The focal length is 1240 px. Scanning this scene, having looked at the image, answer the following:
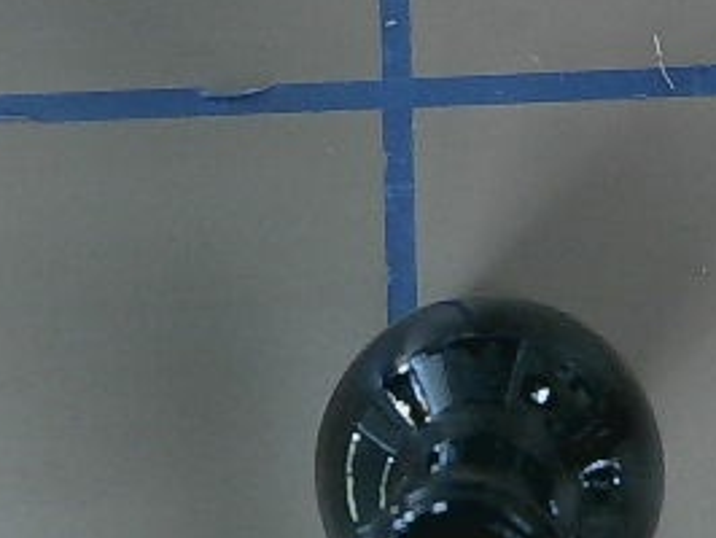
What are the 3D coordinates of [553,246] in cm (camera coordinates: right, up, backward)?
(6.4, 0.7, -40.4)

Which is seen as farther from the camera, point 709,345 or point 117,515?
point 117,515

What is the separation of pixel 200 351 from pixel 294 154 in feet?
0.237

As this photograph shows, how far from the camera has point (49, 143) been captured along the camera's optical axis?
0.430 m

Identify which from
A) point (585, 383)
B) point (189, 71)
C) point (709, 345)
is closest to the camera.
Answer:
point (585, 383)

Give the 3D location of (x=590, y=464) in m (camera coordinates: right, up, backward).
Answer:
(0.046, -0.038, -0.243)

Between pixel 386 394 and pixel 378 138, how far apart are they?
173mm

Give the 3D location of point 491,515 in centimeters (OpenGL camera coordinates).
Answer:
(1.8, -3.2, -16.5)

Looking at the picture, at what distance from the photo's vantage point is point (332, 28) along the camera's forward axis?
0.415m

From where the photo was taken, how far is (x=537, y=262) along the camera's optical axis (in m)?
0.405

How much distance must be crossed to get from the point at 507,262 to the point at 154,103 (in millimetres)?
130

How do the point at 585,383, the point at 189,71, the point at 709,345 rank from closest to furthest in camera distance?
1. the point at 585,383
2. the point at 709,345
3. the point at 189,71

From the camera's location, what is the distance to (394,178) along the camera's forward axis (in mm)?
412

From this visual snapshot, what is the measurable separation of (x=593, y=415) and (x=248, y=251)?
0.635ft

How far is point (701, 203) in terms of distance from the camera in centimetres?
39.6

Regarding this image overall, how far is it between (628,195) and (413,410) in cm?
17.9

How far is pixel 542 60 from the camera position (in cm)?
40.4

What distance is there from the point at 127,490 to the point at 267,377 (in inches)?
2.34

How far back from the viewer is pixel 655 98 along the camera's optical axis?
1.307 feet

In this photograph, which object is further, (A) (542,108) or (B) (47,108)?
(B) (47,108)

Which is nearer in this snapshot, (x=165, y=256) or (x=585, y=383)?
(x=585, y=383)

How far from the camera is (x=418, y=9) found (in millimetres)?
410

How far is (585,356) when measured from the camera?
0.862ft
